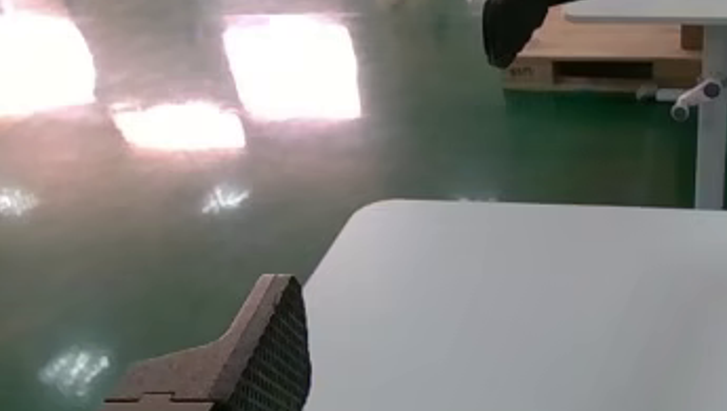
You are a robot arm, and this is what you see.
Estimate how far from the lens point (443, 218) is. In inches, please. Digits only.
41.8

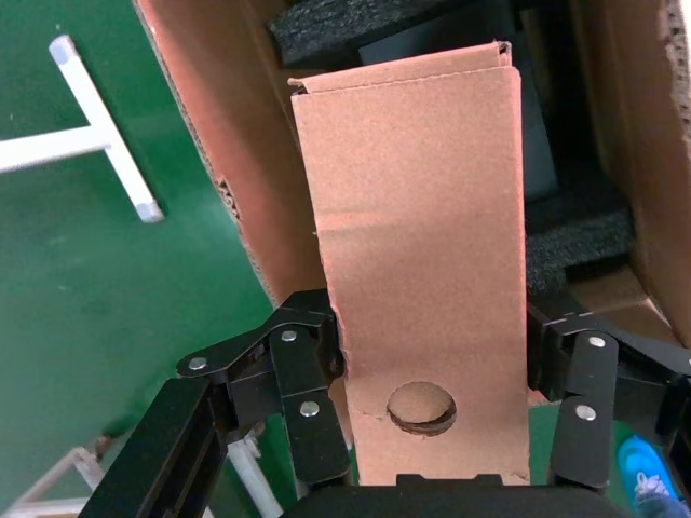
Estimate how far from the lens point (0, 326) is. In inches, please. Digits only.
74.9

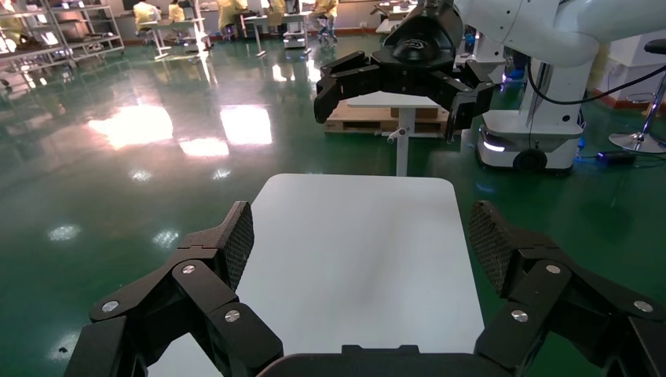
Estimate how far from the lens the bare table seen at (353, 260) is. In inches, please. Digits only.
31.2

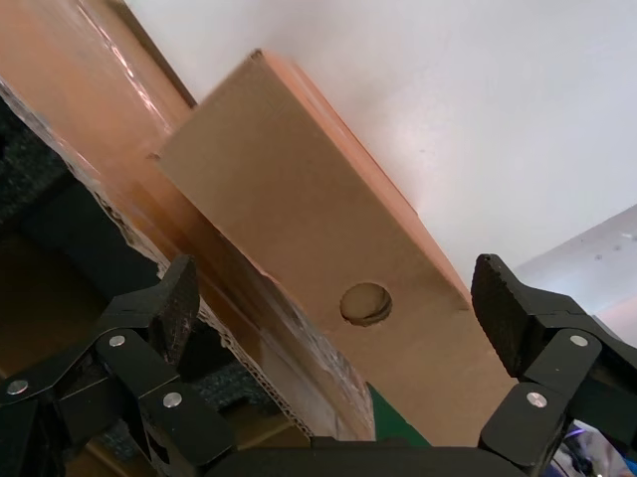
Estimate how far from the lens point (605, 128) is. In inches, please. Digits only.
13.2

